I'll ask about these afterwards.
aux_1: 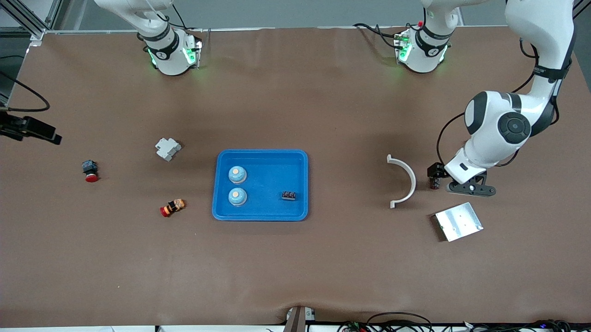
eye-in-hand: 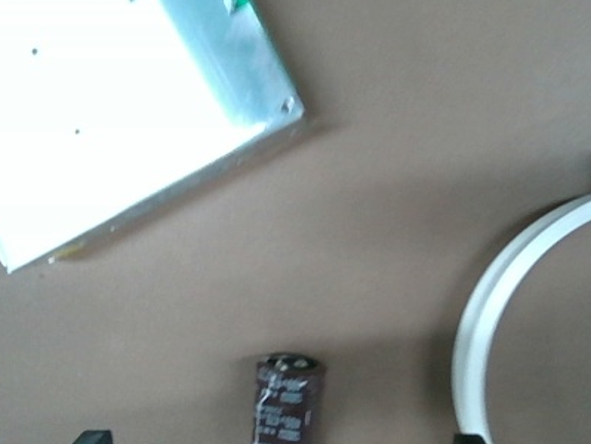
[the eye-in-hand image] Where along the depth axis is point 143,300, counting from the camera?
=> 26.0cm
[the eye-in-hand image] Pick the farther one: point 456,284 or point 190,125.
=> Point 456,284
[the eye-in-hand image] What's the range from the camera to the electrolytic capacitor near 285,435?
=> 23.1cm
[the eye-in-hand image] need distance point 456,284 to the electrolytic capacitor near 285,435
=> 9.8cm
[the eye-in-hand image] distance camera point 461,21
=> 24.3cm
